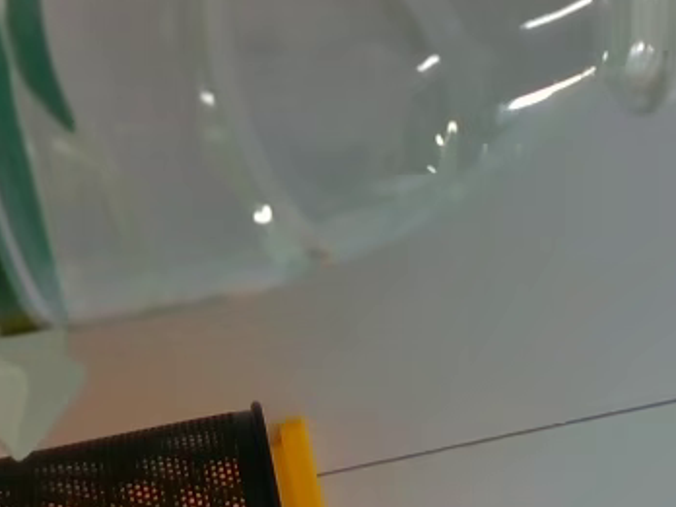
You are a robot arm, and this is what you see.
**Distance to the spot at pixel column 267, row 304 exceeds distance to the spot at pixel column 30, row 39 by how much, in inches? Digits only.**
14.7

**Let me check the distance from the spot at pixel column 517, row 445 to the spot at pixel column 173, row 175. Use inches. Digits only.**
18.2

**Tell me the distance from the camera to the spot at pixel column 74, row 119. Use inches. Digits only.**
4.6

